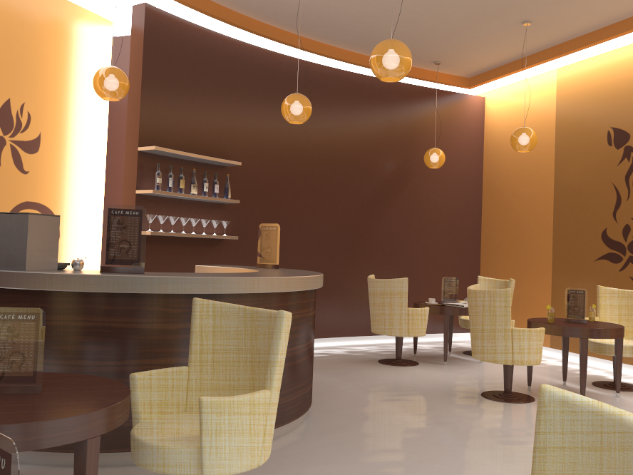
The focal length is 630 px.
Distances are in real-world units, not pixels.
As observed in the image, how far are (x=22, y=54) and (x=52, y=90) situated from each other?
1.51 ft

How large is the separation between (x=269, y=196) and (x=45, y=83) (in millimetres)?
2877

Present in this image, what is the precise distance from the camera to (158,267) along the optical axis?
6.82m

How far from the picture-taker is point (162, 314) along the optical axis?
3.72 metres

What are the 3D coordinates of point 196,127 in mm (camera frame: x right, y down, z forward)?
(-1368, -1256, 7202)

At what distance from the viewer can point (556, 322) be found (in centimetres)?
605

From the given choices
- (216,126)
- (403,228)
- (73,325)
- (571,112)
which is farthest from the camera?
(403,228)

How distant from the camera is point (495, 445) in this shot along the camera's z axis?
170 inches

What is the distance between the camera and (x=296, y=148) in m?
8.29

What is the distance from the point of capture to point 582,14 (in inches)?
272

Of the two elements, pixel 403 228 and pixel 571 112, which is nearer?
pixel 571 112

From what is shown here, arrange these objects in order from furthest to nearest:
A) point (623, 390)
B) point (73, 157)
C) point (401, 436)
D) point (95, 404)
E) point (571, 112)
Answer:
point (571, 112) > point (73, 157) > point (623, 390) > point (401, 436) > point (95, 404)

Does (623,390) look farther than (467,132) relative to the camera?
No

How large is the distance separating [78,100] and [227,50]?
1828 mm

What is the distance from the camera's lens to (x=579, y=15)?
694 cm

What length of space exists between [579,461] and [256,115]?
7.01 metres

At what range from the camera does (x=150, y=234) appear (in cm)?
640

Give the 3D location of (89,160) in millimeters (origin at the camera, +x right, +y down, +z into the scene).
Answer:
(-2493, -843, 6964)

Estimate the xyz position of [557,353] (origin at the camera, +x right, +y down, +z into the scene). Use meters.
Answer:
(3.23, 1.55, 8.47)

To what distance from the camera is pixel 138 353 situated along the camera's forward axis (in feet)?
12.1

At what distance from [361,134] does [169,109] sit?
300 cm

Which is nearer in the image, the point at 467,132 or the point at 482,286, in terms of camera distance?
the point at 482,286

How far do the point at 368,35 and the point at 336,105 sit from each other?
3.74 ft
